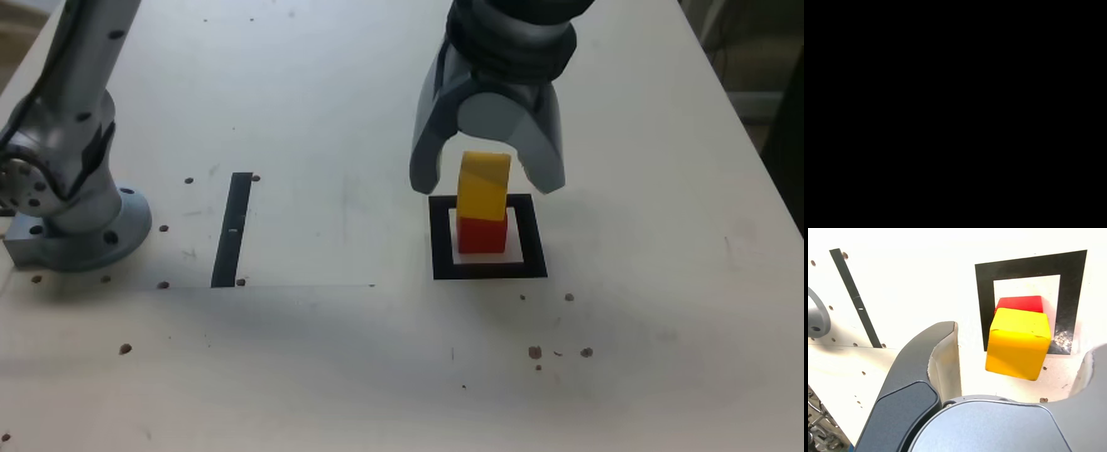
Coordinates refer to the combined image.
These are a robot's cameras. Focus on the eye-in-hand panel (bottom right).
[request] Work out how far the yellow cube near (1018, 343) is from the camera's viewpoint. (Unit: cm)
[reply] 12.4 centimeters
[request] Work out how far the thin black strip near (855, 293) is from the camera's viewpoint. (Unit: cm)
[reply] 25.9 centimeters
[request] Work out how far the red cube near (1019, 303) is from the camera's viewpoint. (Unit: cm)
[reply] 17.3 centimeters
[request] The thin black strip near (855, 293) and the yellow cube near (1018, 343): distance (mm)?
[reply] 241 millimeters
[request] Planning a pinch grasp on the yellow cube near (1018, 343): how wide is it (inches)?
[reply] 1.5 inches
